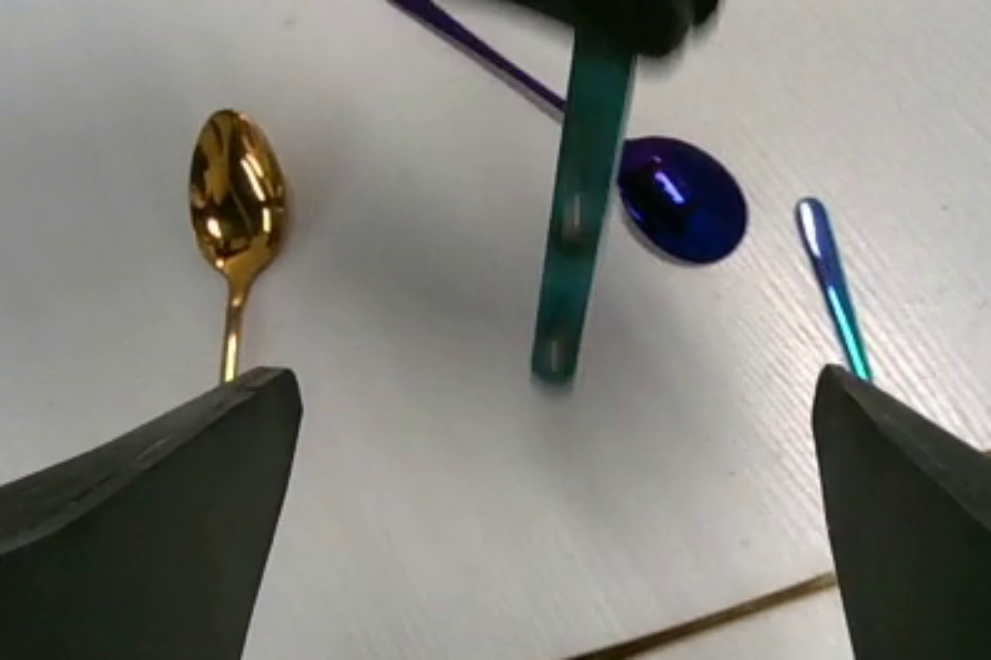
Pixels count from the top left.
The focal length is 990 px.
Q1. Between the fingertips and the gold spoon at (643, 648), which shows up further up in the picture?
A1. The fingertips

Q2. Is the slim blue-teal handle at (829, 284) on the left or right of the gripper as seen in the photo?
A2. Right

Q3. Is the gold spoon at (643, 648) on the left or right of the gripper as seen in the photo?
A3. Right

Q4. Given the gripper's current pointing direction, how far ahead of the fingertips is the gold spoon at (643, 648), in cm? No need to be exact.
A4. ~3 cm

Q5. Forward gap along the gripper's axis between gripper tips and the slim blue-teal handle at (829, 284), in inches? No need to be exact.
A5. ~6 in

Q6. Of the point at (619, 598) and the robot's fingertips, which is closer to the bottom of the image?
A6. The point at (619, 598)

